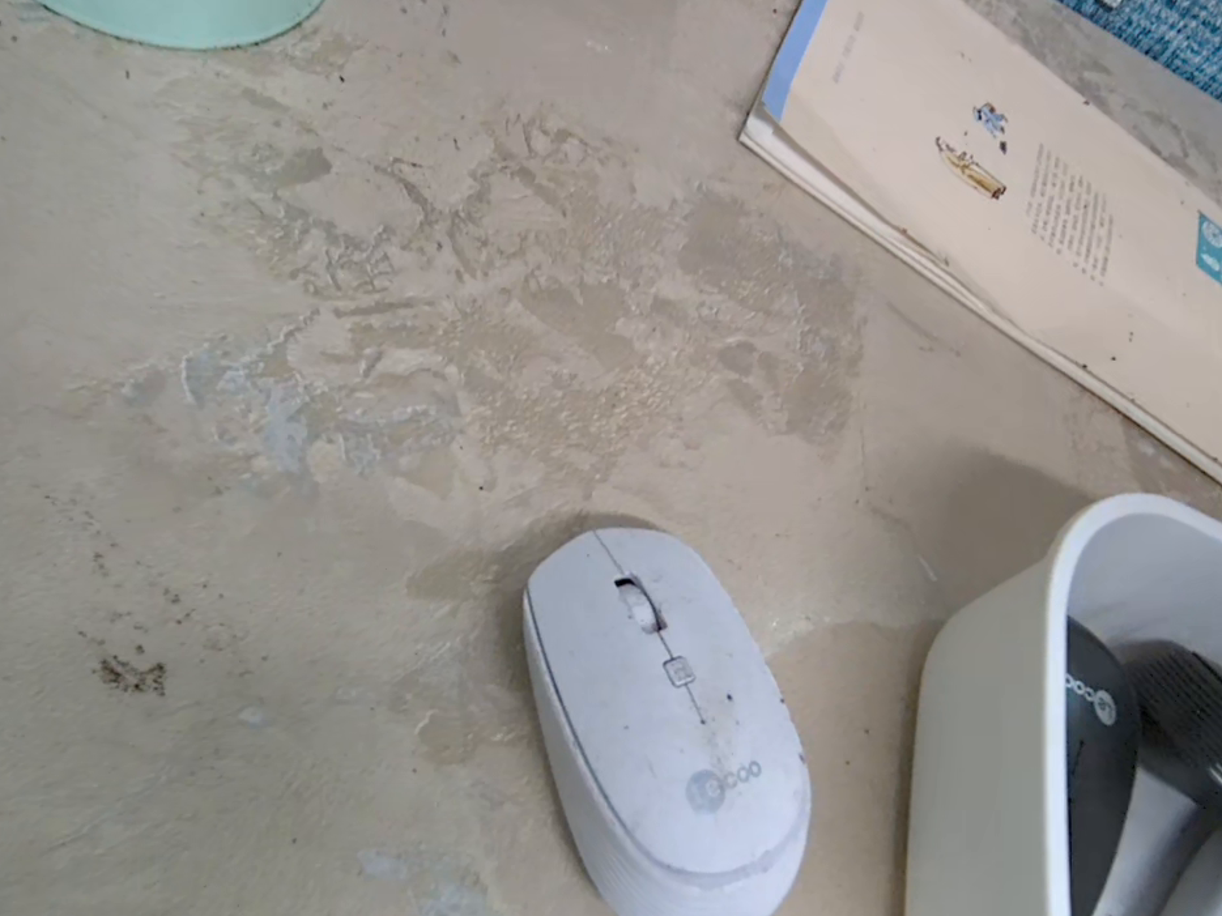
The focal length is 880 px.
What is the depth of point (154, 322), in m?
0.216
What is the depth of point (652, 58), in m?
0.316
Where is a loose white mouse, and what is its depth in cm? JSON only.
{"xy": [663, 741], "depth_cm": 19.8}
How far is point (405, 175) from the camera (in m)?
0.259
